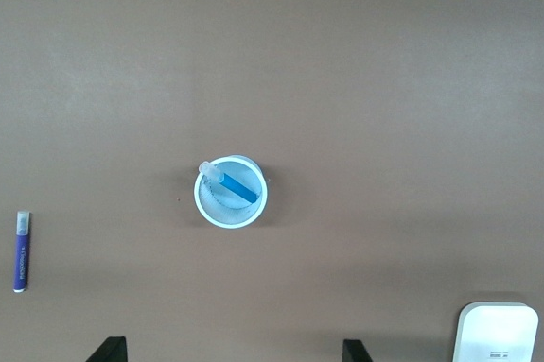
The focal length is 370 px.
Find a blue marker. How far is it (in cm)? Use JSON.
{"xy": [21, 253], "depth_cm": 56.4}
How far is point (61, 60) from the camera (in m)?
0.513
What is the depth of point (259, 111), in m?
0.525
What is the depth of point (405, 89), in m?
0.516
